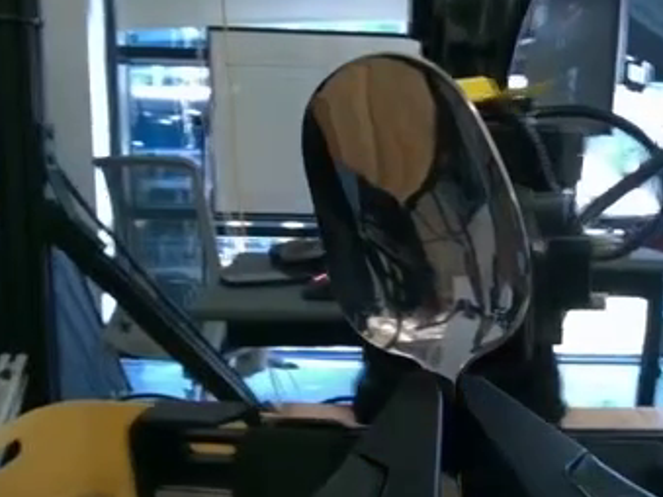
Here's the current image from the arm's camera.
Query: What's the distance from my viewpoint to pixel [495, 435]?
Result: 76 millimeters
Query: I want to know how far pixel [225, 276] is from the camera.
Result: 1195 millimeters
Query: Camera-to-pixel [282, 38] range?
Result: 2833 millimeters
Query: Which sits in front relative to the camera, pixel [216, 65] or pixel [417, 429]?
Result: Pixel [417, 429]
Query: Pixel [656, 276] and pixel [403, 406]: which one is nearer to the camera?
Result: Pixel [403, 406]
Query: If you stretched a string from pixel [282, 38] straight to pixel [216, 65], how long would it be?
Result: 310 millimeters
